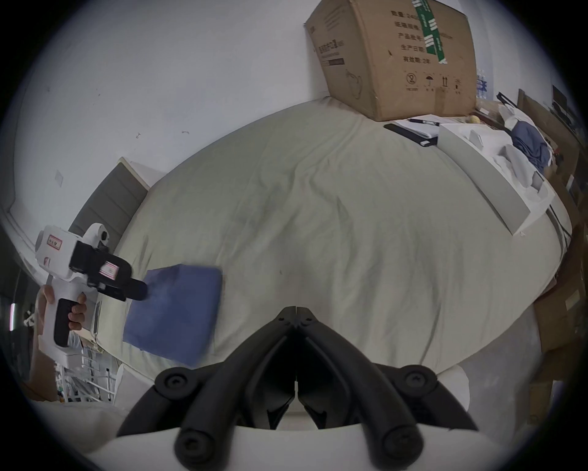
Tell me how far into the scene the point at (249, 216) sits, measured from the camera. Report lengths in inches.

13.5 in, roughly.

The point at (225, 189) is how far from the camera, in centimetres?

Around 45.1 cm.

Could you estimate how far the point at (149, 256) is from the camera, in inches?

The point at (149, 256) sits about 16.5 in away.

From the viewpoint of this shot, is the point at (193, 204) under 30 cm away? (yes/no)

No.

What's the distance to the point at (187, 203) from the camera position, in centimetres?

50.5 cm from the camera.

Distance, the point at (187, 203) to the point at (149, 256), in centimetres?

Straight line: 21.4 cm.

